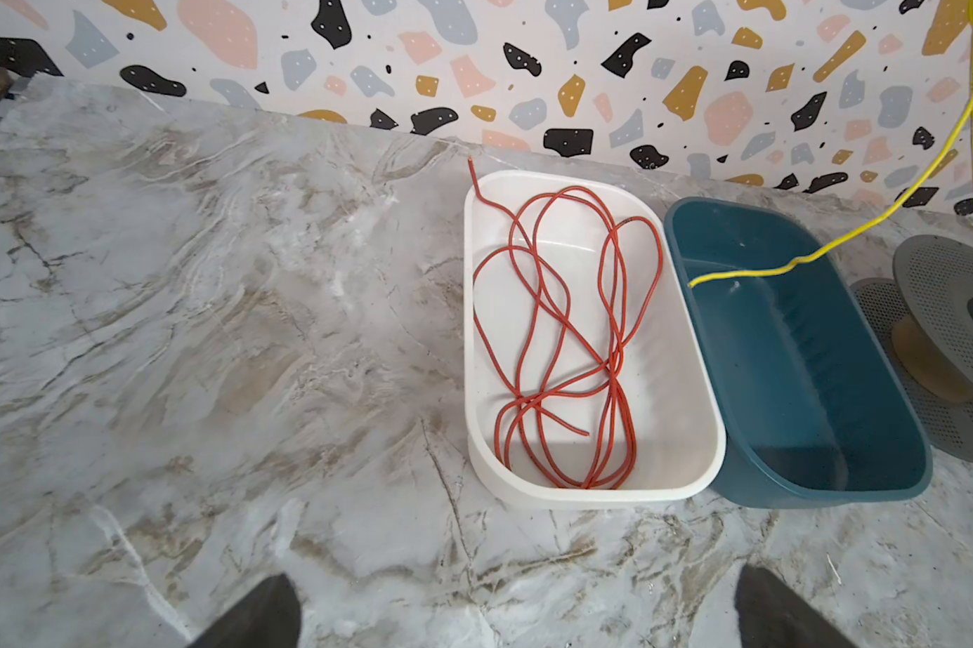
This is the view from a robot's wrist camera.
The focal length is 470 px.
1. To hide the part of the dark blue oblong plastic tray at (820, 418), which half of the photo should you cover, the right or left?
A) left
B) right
B)
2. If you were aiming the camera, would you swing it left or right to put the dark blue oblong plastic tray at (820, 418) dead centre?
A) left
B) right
B)
